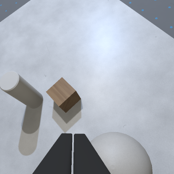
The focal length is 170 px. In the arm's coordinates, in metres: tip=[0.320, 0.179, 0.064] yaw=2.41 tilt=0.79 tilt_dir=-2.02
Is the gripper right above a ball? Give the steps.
Ball: at (126, 162)
Going straight down, the gripper lands at: (89, 149)
Error right in the image: about 0.032 m
Error up in the image: about -0.012 m
Image right, in the arm's axes = (cos(yaw), sin(yaw)) = (cos(2.41), sin(2.41)) = (-0.744, 0.668)
Image up, in the arm's axes = (-sin(yaw), cos(yaw)) = (-0.668, -0.744)
Move = error right * image right + error up * image up = 0.032 * (-0.744, 0.668) + (-0.012) * (-0.668, -0.744) = (-0.016, 0.030) m
New position = tip + move = (0.320, 0.179) + (-0.016, 0.030) = (0.304, 0.209) m
Length of the move = sqrt((-0.016)^2 + 0.030^2) = 0.034 m
Lined up (within 0.02 m)? 0.034 >= 0.02, so no
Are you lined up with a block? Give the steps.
Block: at (63, 94)
Going straight down, the gripper lands at: (89, 149)
Error right in the image: about -0.037 m
Error up in the image: about 0.068 m
Image right, in the arm's axes = (cos(yaw), sin(yaw)) = (cos(2.41), sin(2.41)) = (-0.744, 0.668)
Image up, in the arm's axes = (-sin(yaw), cos(yaw)) = (-0.668, -0.744)
Move = error right * image right + error up * image up = -0.037 * (-0.744, 0.668) + 0.068 * (-0.668, -0.744) = (-0.018, -0.075) m
New position = tip + move = (0.320, 0.179) + (-0.018, -0.075) = (0.302, 0.104) m
Length of the move = sqrt((-0.018)^2 + (-0.075)^2) = 0.077 m
Lined up (within 0.02 m)? 0.077 >= 0.02, so no
